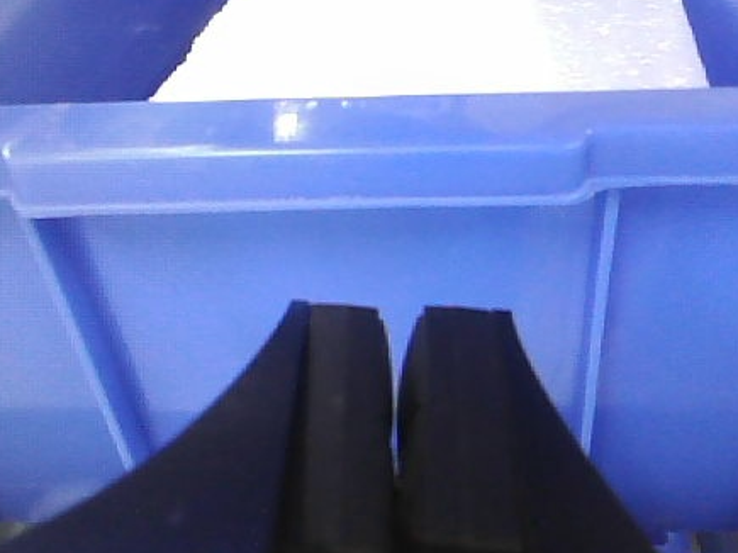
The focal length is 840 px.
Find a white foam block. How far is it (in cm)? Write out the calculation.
Position in the image: (436, 33)
Opposite edges: (201, 32), (687, 20)
Span in pixels = √((687 − 201)² + (32 − 20)²) = 486 px
Real span ≈ 24.4 cm
Depth = focal length × real span ÷ span in pixels = 840 × 24.4 ÷ 486 = 42.2 cm
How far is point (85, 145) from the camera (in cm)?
17.2
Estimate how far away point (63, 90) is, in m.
0.388
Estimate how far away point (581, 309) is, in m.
0.213
